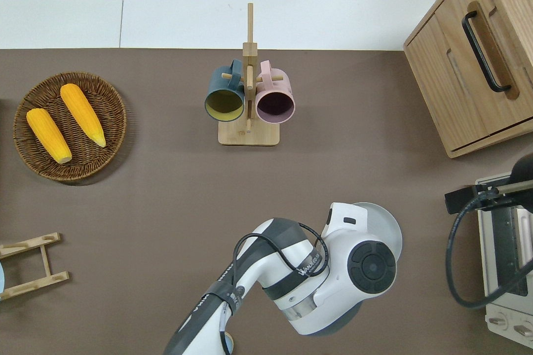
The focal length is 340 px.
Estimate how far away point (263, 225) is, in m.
0.512
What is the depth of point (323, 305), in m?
0.467
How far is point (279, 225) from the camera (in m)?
0.496
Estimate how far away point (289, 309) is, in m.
0.485
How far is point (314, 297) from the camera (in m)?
0.471
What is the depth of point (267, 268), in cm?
47.5
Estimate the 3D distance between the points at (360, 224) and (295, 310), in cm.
20.3
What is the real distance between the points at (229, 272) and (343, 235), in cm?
17.7
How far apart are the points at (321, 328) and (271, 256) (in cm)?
12.1
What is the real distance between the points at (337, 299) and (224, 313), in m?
0.154
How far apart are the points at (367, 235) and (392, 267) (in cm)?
5.1
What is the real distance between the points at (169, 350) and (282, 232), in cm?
20.2
